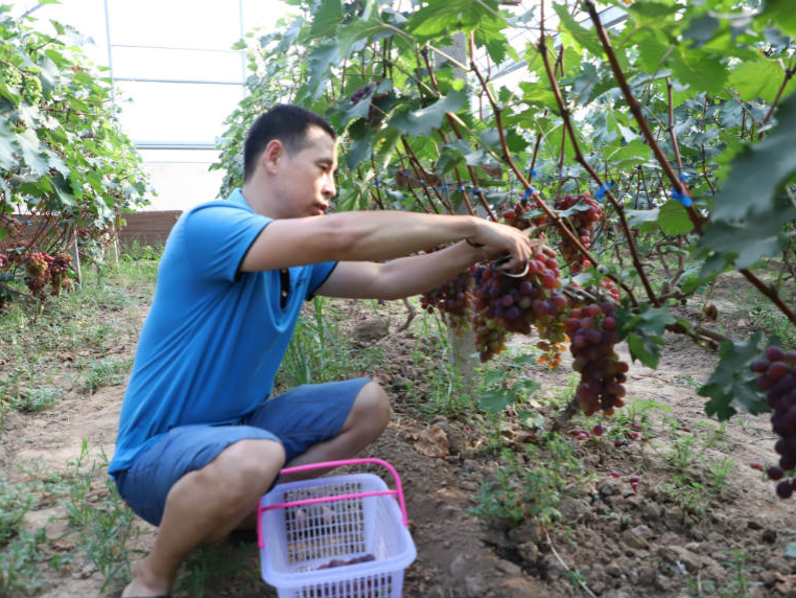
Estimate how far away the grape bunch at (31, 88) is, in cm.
379.9
